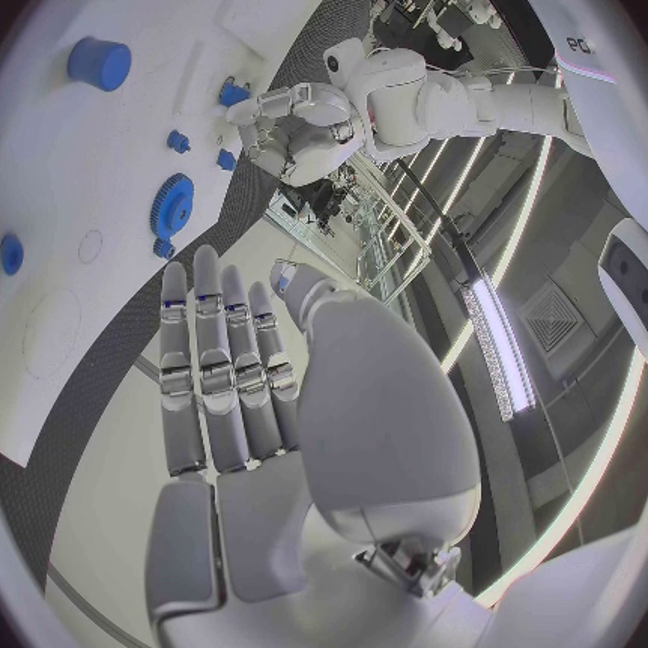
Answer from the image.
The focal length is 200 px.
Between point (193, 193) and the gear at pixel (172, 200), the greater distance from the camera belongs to point (193, 193).
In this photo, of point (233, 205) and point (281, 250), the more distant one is point (281, 250).
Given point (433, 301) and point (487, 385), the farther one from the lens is point (433, 301).
